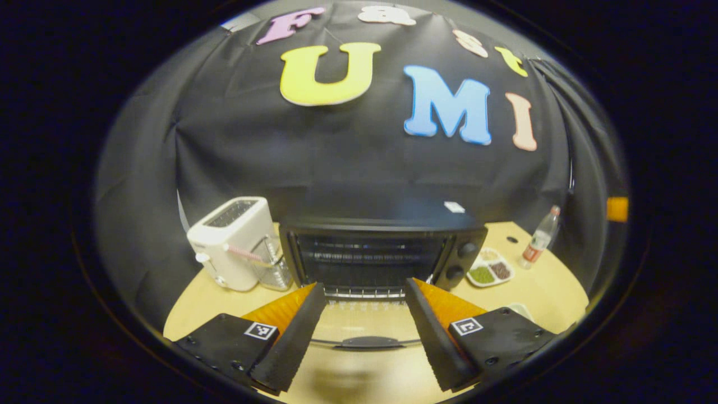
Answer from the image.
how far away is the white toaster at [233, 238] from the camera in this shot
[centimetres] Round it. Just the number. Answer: 27
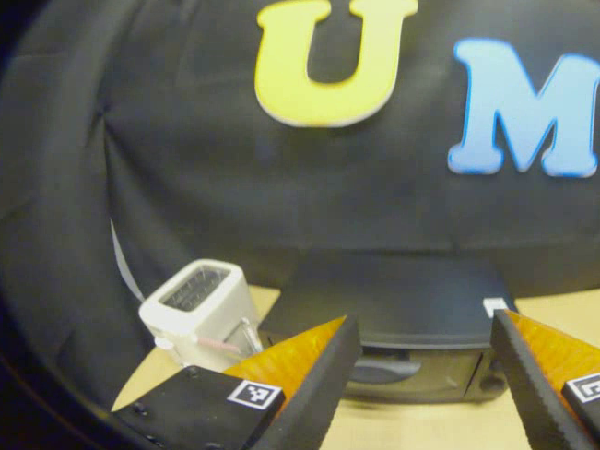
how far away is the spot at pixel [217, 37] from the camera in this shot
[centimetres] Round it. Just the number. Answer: 56
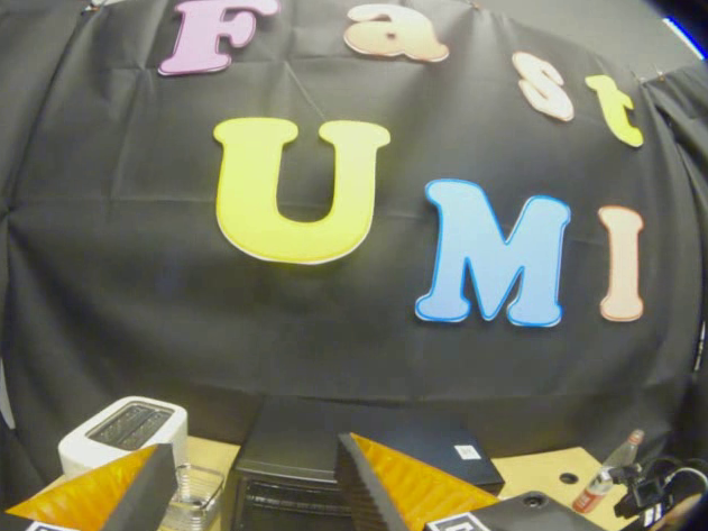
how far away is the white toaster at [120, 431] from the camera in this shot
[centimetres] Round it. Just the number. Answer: 37
